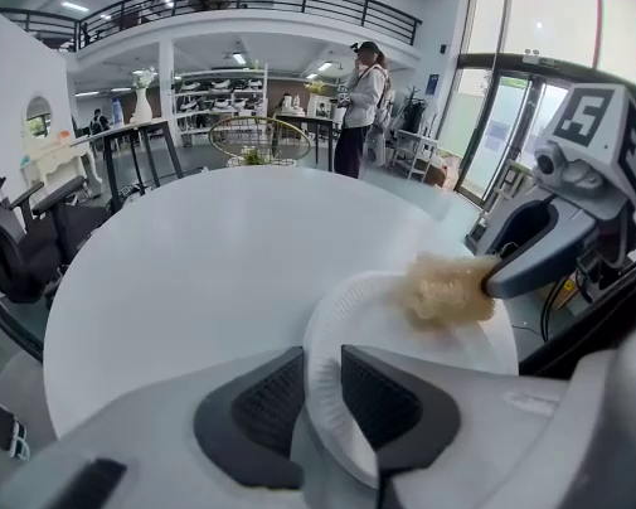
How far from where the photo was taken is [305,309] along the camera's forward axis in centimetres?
13.9

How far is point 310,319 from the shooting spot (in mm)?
131

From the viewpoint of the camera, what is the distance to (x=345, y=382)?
0.103 meters

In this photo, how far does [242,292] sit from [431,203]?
2.556 metres

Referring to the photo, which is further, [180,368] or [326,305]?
[326,305]

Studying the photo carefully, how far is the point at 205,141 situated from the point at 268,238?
4196mm

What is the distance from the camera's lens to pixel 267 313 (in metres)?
0.131

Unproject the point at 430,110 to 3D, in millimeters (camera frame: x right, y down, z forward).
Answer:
(1921, -2485, 2538)

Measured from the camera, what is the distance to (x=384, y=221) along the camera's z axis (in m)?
0.256

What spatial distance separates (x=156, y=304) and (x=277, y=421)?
114 millimetres

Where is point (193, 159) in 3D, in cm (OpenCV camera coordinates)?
(-186.6, -143.0, 239.5)

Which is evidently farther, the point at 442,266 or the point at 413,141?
the point at 413,141

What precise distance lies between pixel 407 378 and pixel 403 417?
0.016 m

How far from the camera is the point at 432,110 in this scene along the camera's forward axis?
2.504 meters

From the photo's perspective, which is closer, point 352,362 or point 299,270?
point 352,362

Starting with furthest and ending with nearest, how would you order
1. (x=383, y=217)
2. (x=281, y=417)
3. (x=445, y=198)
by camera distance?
(x=445, y=198)
(x=383, y=217)
(x=281, y=417)

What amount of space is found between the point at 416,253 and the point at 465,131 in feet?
11.979

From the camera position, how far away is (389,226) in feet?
0.812

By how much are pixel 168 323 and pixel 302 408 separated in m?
0.107

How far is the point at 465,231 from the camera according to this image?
5.697ft

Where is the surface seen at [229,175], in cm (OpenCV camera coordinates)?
(-14.0, -12.5, 27.5)

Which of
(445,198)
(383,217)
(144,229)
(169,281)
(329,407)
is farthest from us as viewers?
(445,198)

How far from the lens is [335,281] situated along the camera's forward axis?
6.42 inches
